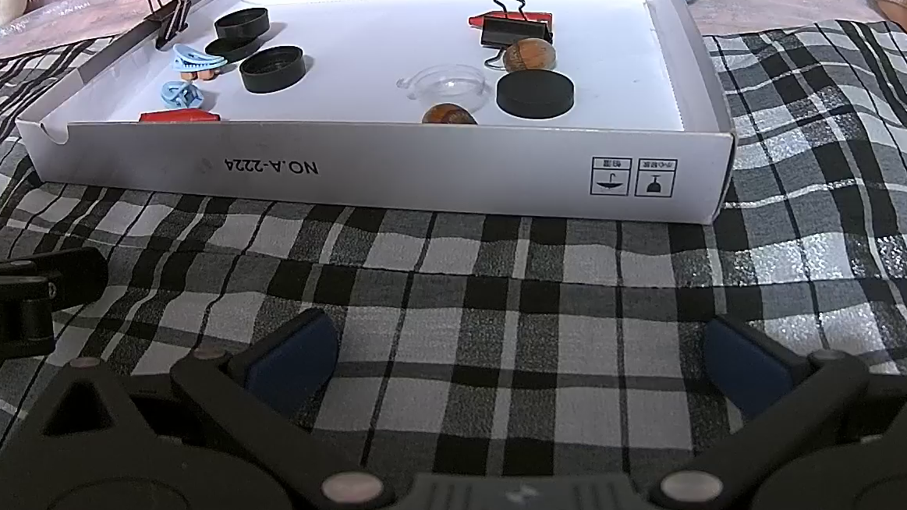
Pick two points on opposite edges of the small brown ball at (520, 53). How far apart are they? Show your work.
Physical size ≈ 2.4 cm
Endpoints: (502, 55), (555, 52)
Size in the image = √((555 - 502)² + (55 - 52)²) = 53 px
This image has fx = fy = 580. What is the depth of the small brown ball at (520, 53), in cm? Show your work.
Depth = focal length · physical size / size in the image = 580 · 2.4 / 53 = 26.3 cm
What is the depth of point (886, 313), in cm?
14.3
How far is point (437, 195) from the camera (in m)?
0.183
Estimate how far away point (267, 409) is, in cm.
7.0
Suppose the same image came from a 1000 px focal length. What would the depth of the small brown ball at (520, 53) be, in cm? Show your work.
Depth = focal length · physical size / size in the image = 1000 · 2.4 / 53 = 45.3 cm
